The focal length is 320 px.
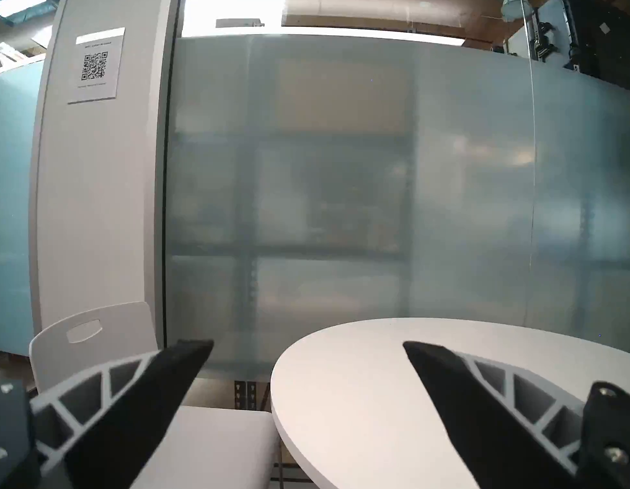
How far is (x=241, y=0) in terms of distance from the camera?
112.4cm

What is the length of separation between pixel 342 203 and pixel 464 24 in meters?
0.941

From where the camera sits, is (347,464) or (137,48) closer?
(347,464)

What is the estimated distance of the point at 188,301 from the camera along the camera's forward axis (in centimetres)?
113.9

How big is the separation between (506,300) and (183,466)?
1172mm

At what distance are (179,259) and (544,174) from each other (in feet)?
4.586

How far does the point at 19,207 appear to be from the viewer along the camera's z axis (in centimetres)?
110.0

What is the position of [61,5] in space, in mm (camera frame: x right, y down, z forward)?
(-1058, -1023, 1024)

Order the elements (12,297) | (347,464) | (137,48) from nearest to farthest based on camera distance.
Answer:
1. (347,464)
2. (137,48)
3. (12,297)

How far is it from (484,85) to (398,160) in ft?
1.449

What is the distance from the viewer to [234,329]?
1.141m

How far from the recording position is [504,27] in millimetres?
1209

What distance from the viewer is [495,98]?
1.102 m

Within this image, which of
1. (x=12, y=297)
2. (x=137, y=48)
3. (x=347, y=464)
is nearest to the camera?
(x=347, y=464)

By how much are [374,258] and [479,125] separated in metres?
0.614

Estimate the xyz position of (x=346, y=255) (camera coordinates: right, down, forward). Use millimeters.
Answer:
(117, 35, 1127)

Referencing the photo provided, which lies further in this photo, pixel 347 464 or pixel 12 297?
pixel 12 297

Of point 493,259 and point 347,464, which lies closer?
point 347,464

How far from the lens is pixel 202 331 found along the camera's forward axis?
3.747 feet

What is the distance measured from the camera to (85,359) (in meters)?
0.653

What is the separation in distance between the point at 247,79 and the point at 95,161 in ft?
2.041

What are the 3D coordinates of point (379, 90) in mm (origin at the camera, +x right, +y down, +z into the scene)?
(231, -550, 1109)

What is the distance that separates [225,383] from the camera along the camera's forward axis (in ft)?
3.836
